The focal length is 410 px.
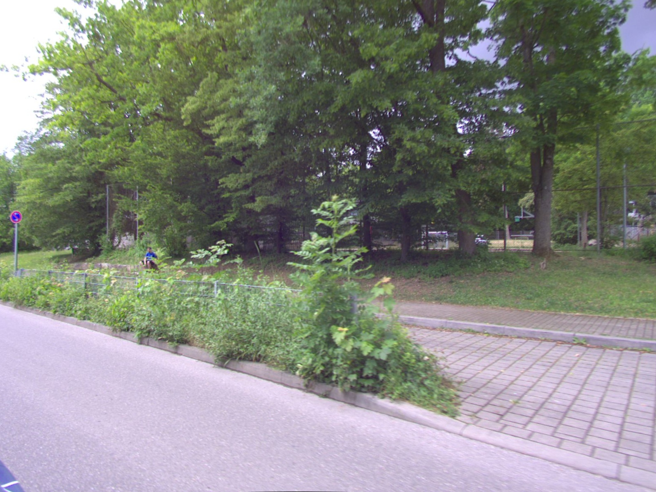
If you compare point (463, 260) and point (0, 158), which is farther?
point (0, 158)

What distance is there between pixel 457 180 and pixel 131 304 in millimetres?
8152

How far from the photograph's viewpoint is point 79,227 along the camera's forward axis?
25.3 m

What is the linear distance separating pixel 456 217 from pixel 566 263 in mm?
4066

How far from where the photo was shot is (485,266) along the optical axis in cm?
1249

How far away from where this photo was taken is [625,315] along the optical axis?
8.04m

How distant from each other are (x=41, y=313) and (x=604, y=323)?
38.7 ft

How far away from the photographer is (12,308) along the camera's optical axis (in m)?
10.7

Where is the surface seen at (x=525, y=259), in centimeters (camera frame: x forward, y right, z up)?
(1264, 587, -38)

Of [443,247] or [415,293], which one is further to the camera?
[443,247]

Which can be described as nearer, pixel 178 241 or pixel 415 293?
pixel 415 293

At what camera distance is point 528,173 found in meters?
11.7

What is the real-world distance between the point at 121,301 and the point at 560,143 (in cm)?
1320

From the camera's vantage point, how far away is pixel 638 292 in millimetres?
9843

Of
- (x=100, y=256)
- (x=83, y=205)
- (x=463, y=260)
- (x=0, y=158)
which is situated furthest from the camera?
(x=0, y=158)

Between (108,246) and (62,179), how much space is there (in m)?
5.21

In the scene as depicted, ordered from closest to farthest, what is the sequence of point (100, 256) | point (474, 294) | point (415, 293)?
1. point (474, 294)
2. point (415, 293)
3. point (100, 256)

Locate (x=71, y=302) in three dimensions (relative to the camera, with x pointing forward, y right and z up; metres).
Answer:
(8.74, -5.70, -1.22)

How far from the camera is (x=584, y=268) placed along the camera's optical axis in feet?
40.4

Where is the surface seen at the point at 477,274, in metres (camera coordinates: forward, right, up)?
(12.07, 4.26, -0.79)

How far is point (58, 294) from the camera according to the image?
9118 mm

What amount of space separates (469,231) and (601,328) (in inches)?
264

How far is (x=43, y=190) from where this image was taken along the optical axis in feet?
80.4
